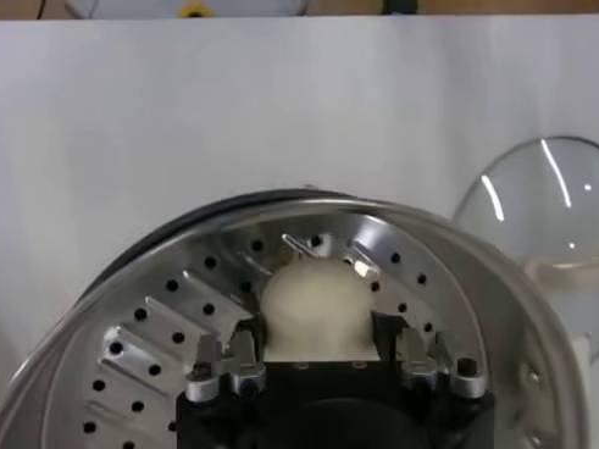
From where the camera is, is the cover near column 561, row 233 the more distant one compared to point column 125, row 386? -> Yes
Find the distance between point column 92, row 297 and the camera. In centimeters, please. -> About 15.3 cm
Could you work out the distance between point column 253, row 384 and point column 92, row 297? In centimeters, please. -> About 7.0 cm
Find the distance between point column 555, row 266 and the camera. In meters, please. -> About 0.405 m
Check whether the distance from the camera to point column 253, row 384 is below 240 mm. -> Yes
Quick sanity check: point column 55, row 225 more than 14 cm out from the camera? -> Yes
